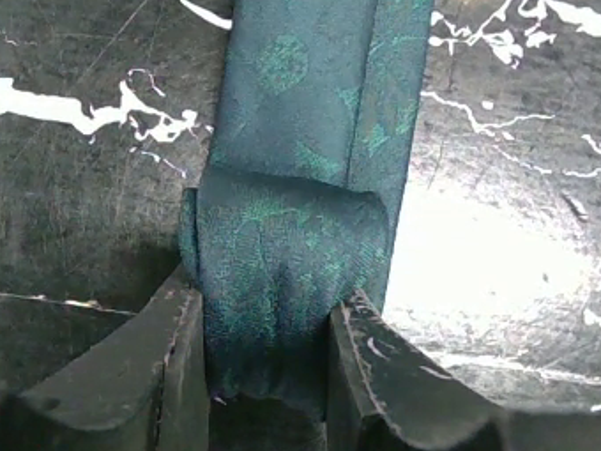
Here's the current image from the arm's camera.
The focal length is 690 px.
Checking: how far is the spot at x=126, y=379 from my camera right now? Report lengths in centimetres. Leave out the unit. 8.3
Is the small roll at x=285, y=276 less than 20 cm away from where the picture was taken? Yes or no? Yes.
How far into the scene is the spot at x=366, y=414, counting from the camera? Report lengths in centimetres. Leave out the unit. 7.8
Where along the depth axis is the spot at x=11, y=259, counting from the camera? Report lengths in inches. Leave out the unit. 5.9
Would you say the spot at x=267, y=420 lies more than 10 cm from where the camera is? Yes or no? Yes.
